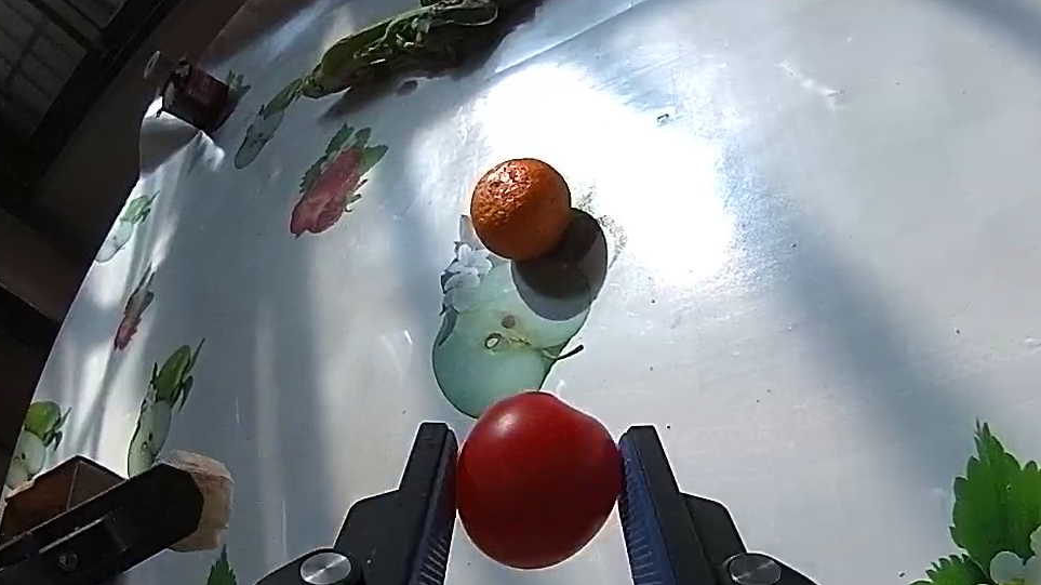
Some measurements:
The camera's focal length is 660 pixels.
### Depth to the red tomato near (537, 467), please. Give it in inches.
Close to 4.3in.

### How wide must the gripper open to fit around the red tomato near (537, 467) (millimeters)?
29mm or so.

